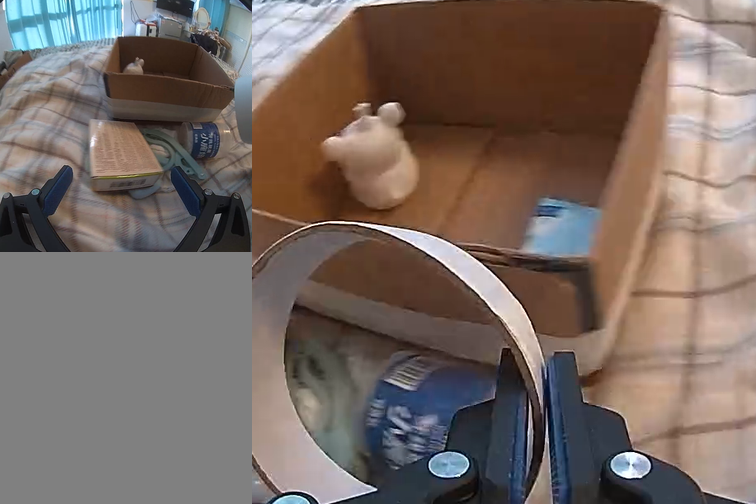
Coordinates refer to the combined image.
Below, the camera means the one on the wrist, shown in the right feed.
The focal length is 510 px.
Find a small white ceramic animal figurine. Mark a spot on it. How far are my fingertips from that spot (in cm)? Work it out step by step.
Where the fingertips would meet: pixel (539, 373), depth ~ 12.9 cm
Small white ceramic animal figurine: pixel (369, 161), depth ~ 30.9 cm
Forward = object depth - fingertip depth = 30.9 - 12.9 = 18.0 cm
Right of the fingertips ~ -10.6 cm
Down from the fingertips ~ -8.2 cm
Distance = sqrt(forward**2 + right**2 + down**2) = sqrt(18.0**2 + (-10.6)**2 + (-8.2)**2) = 22.4 cm
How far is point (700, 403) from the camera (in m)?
0.210
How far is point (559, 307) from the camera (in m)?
0.182
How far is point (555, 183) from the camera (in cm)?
33.5
